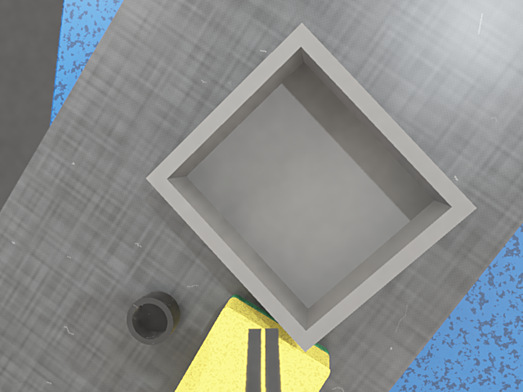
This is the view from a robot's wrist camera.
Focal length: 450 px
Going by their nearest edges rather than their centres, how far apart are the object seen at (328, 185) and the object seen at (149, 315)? 5.6 centimetres.
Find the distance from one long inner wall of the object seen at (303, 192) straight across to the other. 10.0 centimetres.
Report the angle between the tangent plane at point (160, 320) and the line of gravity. 90°.
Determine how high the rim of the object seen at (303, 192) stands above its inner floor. 3.6 centimetres.
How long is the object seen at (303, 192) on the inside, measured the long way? 11.2 centimetres.
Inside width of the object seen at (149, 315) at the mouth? 2.3 centimetres.
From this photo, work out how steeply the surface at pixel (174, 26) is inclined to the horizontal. 0°.
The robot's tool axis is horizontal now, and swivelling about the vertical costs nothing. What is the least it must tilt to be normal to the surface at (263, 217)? 90°.
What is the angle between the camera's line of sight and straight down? 9°.
